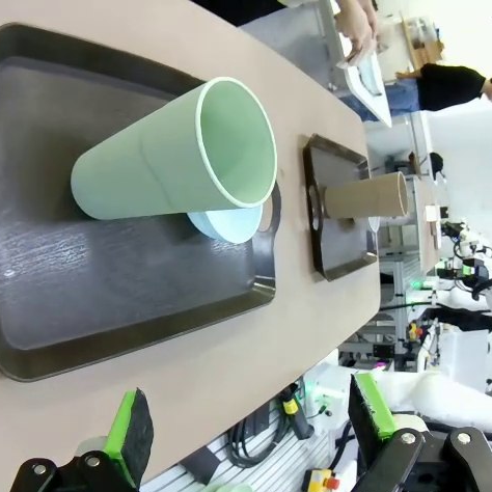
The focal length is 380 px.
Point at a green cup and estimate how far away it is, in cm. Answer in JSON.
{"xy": [174, 156], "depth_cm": 21.5}
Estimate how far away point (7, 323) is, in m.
0.26
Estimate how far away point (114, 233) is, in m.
0.34
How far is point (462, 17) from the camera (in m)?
3.50
